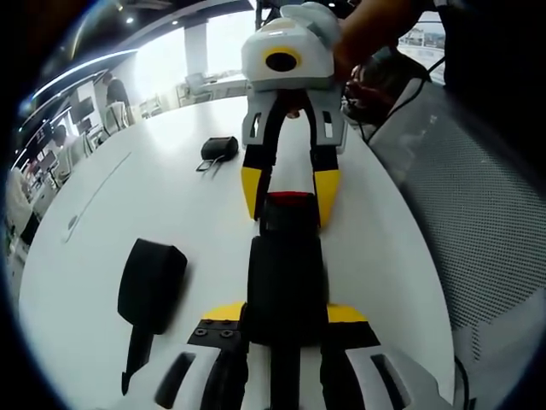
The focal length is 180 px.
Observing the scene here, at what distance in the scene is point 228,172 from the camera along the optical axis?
9.23 inches

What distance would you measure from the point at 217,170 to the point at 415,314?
0.288 meters

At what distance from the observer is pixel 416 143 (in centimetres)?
19.4

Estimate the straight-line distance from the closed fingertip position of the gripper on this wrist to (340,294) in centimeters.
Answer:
4.4

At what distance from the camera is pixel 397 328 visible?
104mm

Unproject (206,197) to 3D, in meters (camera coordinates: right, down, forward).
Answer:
(-0.090, -0.026, 0.201)

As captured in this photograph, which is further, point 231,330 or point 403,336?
point 403,336

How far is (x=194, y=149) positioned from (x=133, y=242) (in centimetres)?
20.8

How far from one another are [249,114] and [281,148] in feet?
0.410

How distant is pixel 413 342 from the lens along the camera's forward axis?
0.305 ft

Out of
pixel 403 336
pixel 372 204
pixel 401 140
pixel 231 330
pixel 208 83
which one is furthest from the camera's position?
pixel 208 83

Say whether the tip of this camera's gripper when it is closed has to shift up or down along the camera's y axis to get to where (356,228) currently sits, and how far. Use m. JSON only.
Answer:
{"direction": "up", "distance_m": 0.049}

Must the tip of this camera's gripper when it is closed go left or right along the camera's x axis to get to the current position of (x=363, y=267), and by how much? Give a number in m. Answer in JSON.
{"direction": "right", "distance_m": 0.066}

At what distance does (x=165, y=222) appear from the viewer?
0.577 feet

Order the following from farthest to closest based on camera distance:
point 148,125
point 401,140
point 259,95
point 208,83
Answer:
point 208,83
point 148,125
point 401,140
point 259,95

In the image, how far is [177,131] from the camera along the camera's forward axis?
0.377 meters

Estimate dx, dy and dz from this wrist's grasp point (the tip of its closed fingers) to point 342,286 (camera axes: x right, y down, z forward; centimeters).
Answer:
(4.4, -0.5, 1.7)

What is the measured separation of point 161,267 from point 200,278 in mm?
35

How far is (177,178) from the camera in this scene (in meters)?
0.232

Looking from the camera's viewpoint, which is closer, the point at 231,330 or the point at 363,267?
the point at 231,330

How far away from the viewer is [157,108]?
2.739 meters

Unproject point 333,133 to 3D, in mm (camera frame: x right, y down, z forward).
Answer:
(45, -75, 141)

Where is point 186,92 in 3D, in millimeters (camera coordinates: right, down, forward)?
(-2210, -2905, 2960)

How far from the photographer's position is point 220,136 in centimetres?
32.3

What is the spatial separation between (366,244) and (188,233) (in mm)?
175

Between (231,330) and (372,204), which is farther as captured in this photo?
(372,204)

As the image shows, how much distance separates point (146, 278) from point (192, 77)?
2662mm
